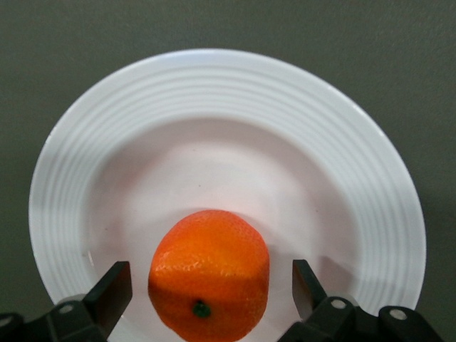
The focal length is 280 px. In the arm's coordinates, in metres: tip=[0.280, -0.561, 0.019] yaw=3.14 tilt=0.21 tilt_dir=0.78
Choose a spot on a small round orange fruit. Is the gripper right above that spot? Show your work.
Small round orange fruit: pixel (209, 275)
Going straight down, the gripper lands at: (212, 278)
Offset right in the image ≈ 0.006 m
Offset up in the image ≈ 0.023 m
Image right, in the arm's axes = (cos(yaw), sin(yaw)) = (cos(3.14), sin(3.14)) = (-1.000, 0.002)
Image up, in the arm's axes = (-sin(yaw), cos(yaw)) = (-0.002, -1.000)
Move = offset right × image right + offset up × image up = 0.006 × (-1.000, 0.002) + 0.023 × (-0.002, -1.000) = (-0.006, -0.023) m
Target = tip + move = (0.280, -0.561) + (-0.006, -0.023) = (0.274, -0.584) m
Distance to move = √((-0.006)² + (-0.023)²) = 0.024 m
Lined up (within 0.02 m)? 0.024 ≥ 0.02, so no
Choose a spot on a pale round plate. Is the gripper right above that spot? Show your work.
Pale round plate: pixel (228, 93)
Going straight down, the gripper lands at: (212, 278)
Offset right in the image ≈ 0.012 m
Offset up in the image ≈ 0.106 m
Image right, in the arm's axes = (cos(yaw), sin(yaw)) = (cos(3.14), sin(3.14)) = (-1.000, 0.002)
Image up, in the arm's axes = (-sin(yaw), cos(yaw)) = (-0.002, -1.000)
Move = offset right × image right + offset up × image up = 0.012 × (-1.000, 0.002) + 0.106 × (-0.002, -1.000) = (-0.012, -0.106) m
Target = tip + move = (0.280, -0.561) + (-0.012, -0.106) = (0.268, -0.667) m
Distance to move = √((-0.012)² + (-0.106)²) = 0.107 m
Lined up (within 0.02 m)? 0.107 ≥ 0.02, so no
